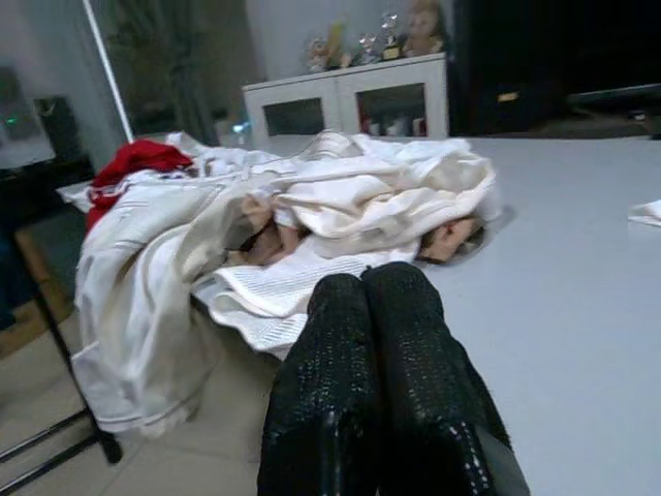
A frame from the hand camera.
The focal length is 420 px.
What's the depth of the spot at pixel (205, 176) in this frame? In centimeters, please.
75.1 centimeters
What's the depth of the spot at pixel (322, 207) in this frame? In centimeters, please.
39.7 centimeters
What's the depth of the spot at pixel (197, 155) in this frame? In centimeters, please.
89.7 centimeters
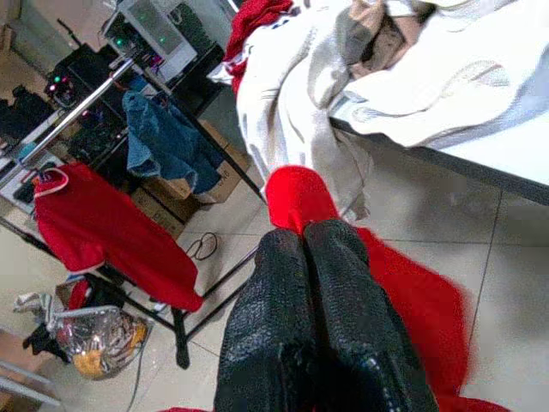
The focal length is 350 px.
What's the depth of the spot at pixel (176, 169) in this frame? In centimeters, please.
104.8 centimeters
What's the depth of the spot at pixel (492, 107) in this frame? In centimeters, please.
20.7 centimeters
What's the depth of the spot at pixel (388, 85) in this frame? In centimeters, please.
30.2 centimeters
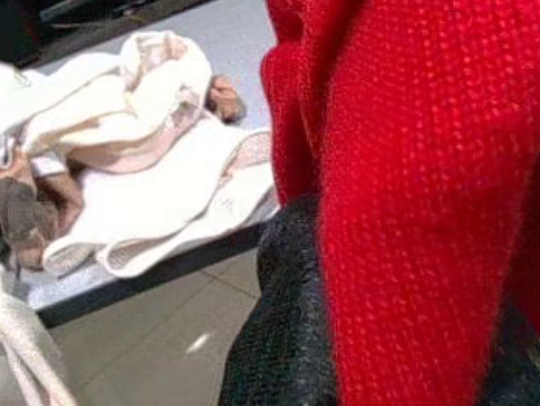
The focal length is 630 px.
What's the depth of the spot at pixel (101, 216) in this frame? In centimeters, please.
42.9 centimeters
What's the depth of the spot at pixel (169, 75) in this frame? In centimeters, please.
51.8 centimeters
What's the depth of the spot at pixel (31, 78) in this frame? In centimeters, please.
57.3 centimeters
